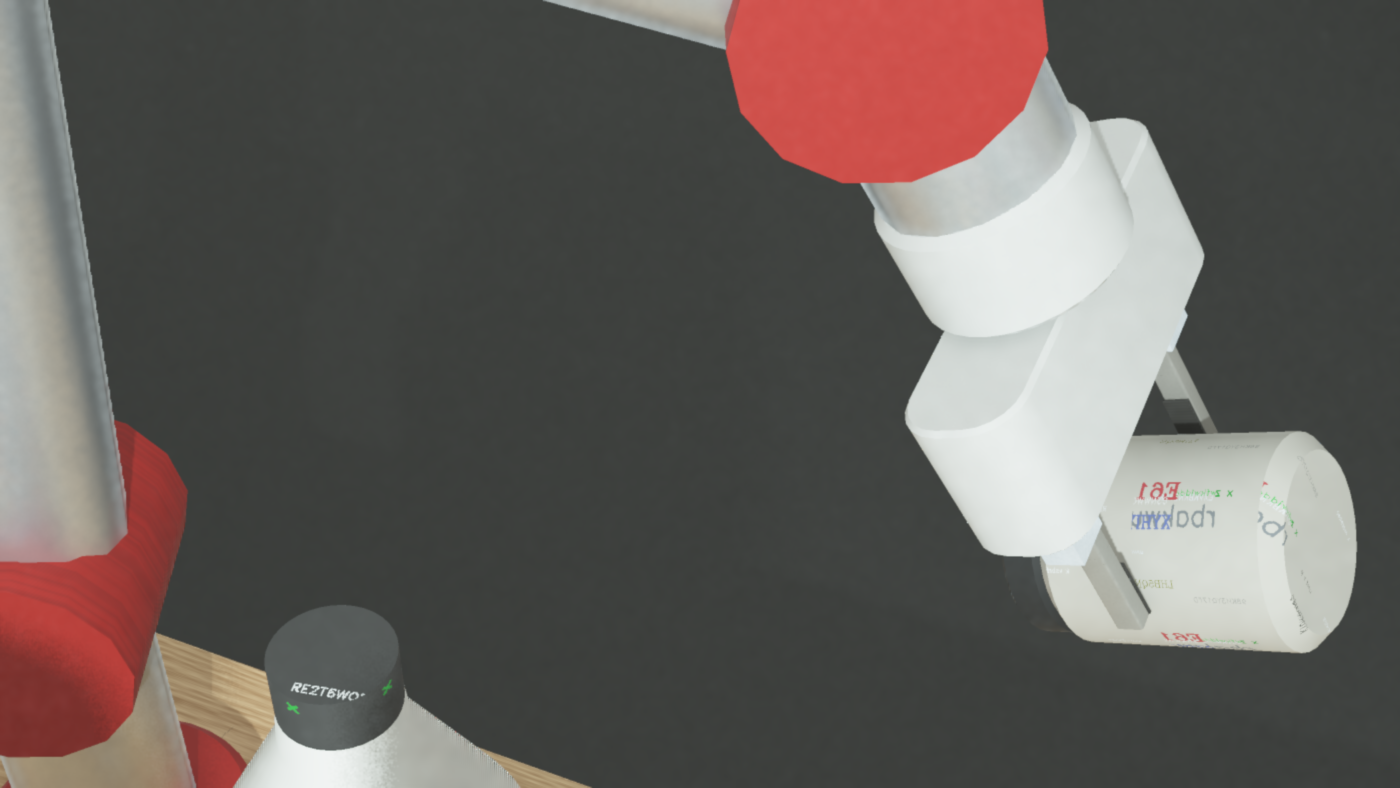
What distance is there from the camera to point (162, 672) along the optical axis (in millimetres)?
664

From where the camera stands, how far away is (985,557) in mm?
1732

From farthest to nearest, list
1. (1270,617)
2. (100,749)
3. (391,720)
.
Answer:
(100,749)
(1270,617)
(391,720)

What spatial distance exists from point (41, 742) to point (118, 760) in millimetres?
42

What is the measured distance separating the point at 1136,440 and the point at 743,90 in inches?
8.89

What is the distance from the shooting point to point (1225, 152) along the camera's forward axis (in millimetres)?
2289

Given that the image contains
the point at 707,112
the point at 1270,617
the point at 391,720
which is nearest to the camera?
the point at 391,720

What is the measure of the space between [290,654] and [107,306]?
1.708 metres

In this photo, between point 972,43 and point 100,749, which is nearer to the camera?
point 972,43

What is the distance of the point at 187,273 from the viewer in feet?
6.768

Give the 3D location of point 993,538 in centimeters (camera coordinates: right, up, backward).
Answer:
(8.8, -4.3, -54.4)

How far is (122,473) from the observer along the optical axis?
0.623 metres

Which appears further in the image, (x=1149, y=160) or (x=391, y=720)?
(x=1149, y=160)

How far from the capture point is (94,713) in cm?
60.2

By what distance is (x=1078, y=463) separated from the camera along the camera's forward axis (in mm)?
531

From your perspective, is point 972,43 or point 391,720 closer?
point 391,720

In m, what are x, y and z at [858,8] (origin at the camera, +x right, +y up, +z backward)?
(0.040, 0.097, -0.455)

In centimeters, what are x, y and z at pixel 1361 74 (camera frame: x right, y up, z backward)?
(89.1, 43.0, -244.4)

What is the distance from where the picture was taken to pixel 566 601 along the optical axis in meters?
1.680

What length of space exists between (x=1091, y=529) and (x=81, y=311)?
1.032 feet

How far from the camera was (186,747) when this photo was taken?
736 mm

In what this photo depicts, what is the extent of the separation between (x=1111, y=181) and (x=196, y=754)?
1.430 feet

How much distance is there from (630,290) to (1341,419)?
778 millimetres
